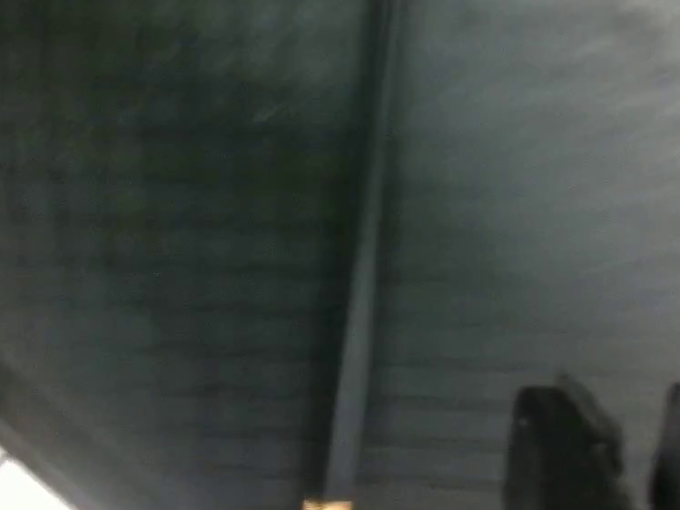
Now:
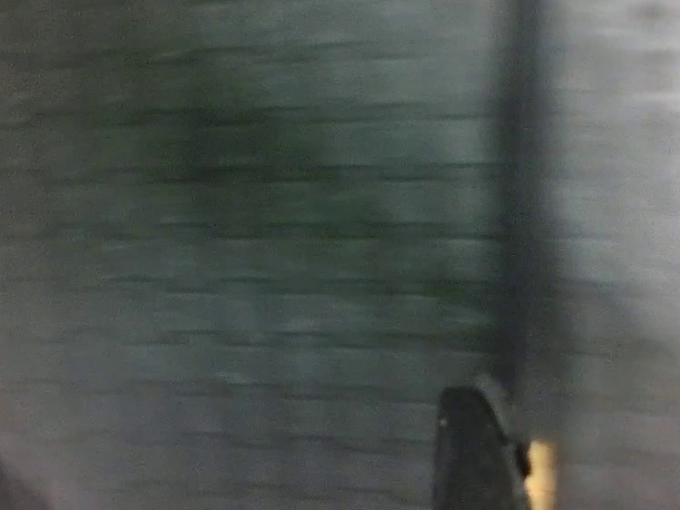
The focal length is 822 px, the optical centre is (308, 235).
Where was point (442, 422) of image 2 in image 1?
on the gripper
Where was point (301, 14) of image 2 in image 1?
out of view
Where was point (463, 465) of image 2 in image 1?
on the gripper
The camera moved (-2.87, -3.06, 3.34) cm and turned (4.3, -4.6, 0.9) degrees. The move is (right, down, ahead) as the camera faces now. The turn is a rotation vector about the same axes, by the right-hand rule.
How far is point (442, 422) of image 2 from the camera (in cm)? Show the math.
Match in image 1: it moves with the camera, so can't triangulate
Depth ≈ 10.2 cm
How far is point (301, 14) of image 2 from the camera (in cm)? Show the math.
Match in image 1: out of view, so can't triangulate
Depth ≈ 15.6 cm
